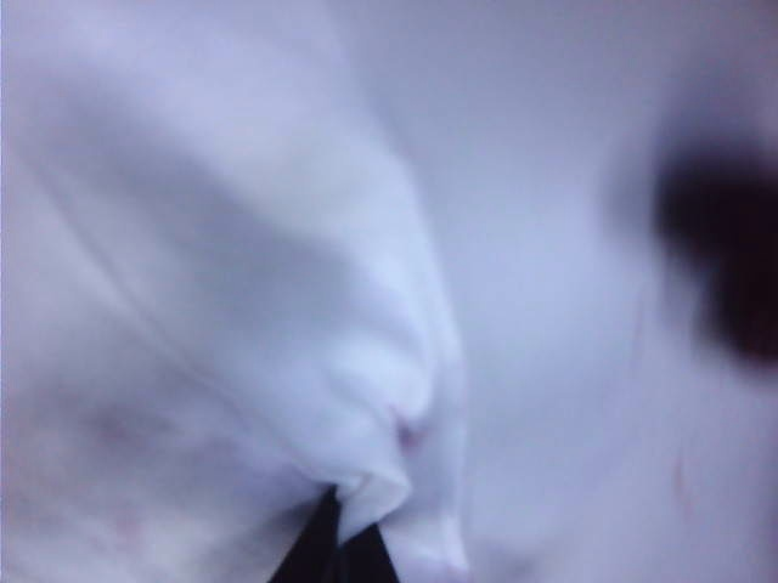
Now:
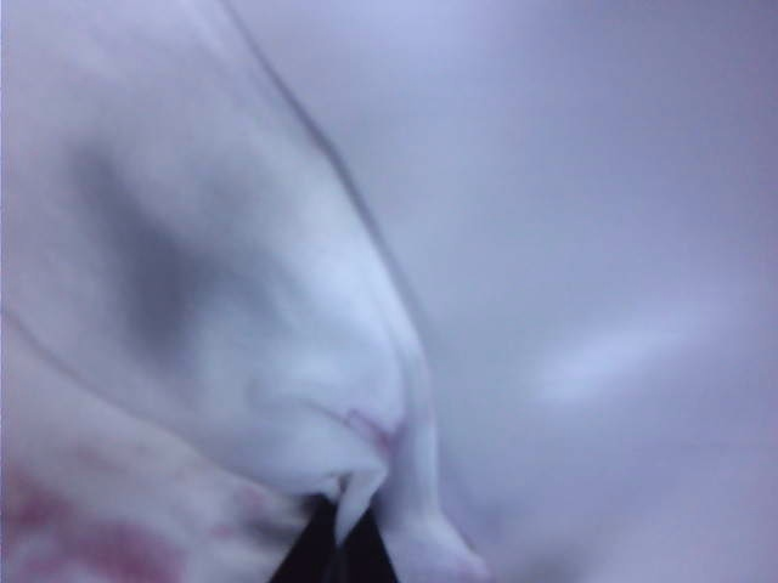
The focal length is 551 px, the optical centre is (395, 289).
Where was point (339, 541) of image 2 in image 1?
on the gripper
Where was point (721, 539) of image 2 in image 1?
out of view
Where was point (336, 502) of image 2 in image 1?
on the gripper
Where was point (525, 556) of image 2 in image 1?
out of view
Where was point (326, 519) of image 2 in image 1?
on the gripper
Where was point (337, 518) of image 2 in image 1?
on the gripper
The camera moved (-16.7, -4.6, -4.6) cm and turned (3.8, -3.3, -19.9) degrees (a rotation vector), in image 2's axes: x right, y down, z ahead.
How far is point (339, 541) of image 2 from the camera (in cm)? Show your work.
In image 1: it moves with the camera, so can't triangulate
Estimated depth ≈ 8.6 cm
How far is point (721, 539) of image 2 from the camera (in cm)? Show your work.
In image 1: out of view, so can't triangulate
Estimated depth ≈ 12.5 cm
